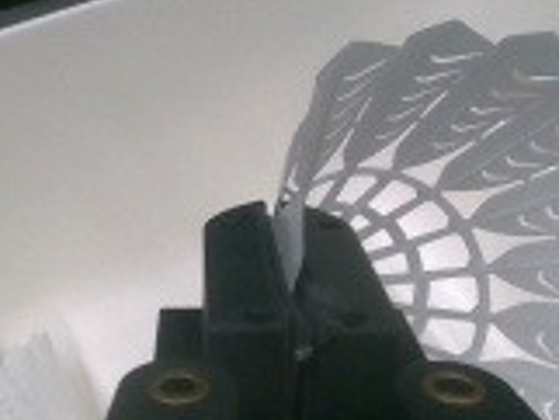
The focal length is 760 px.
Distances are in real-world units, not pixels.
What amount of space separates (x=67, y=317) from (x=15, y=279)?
0.034m

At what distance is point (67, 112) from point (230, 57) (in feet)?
0.211

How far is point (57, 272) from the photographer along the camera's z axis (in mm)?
302

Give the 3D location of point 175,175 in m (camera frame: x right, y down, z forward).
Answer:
(-0.043, -0.014, 0.306)

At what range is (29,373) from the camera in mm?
245

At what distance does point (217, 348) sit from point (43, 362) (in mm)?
194

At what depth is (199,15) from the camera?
0.256 m

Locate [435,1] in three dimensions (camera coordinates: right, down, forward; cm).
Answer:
(5.9, -8.0, 30.1)

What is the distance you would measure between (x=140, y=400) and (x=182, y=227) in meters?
0.262

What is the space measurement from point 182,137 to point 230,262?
0.202m

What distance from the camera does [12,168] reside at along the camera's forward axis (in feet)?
0.827

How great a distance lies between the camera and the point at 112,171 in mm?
283

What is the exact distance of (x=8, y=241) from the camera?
275 mm

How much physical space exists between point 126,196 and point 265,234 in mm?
196

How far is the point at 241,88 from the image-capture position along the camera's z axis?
0.293 meters

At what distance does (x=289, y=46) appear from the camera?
29.2cm

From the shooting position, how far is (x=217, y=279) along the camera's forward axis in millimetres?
91

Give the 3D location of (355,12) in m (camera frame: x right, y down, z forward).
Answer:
(0.028, -0.076, 0.298)
